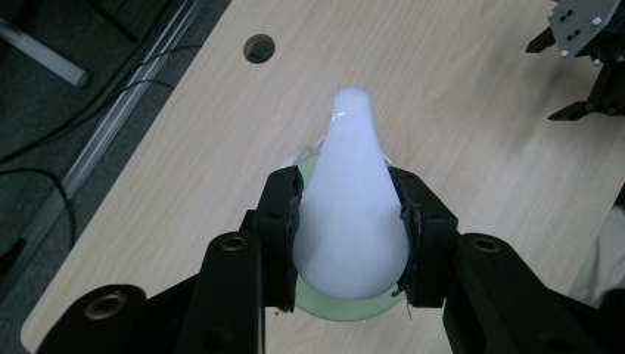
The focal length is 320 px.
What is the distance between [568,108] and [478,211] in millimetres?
150

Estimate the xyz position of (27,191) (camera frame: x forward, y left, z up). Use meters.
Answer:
(1.227, 1.103, -0.054)

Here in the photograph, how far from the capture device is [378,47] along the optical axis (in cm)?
46.1

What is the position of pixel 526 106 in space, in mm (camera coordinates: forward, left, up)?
(423, -285, 93)

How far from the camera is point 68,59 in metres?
1.257

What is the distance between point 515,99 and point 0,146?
68.17 inches

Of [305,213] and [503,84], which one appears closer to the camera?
[305,213]

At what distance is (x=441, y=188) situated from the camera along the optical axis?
419mm

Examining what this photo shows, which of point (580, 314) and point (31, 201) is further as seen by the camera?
point (31, 201)

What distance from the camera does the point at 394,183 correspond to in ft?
0.361

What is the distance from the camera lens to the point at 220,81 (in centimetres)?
48.4

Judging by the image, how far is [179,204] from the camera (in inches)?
18.21

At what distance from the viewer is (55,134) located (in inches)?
49.11

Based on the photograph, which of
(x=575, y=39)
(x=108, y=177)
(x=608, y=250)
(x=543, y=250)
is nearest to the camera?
(x=575, y=39)

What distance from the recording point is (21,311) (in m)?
1.167

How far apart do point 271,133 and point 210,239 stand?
0.569 feet

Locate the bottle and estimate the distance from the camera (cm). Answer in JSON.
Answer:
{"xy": [350, 235], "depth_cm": 8.6}

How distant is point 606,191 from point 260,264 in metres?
0.499
